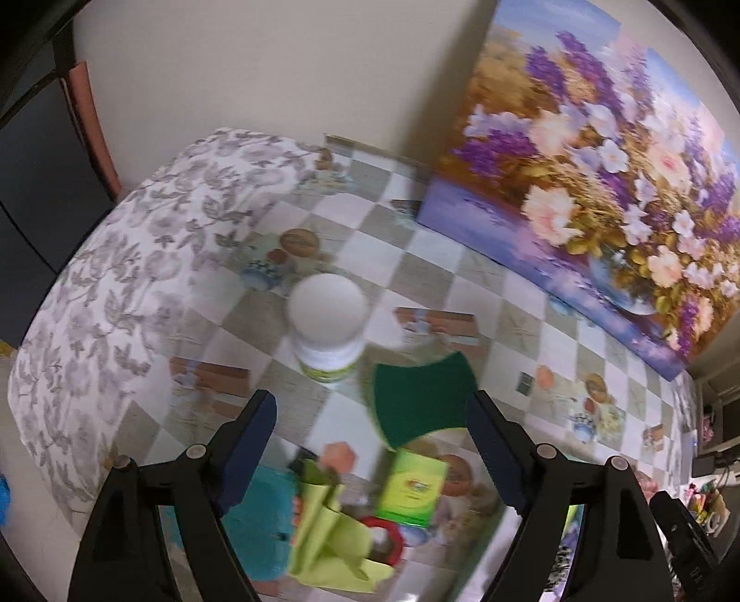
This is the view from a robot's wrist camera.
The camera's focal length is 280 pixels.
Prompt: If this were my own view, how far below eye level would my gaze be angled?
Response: 60 deg

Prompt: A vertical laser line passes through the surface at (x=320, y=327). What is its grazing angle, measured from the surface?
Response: 83 deg

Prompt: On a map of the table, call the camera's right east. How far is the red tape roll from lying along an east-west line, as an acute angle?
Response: 64 deg

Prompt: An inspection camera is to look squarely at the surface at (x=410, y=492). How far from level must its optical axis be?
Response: 87 deg

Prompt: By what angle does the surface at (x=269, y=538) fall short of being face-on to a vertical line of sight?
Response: 10 deg

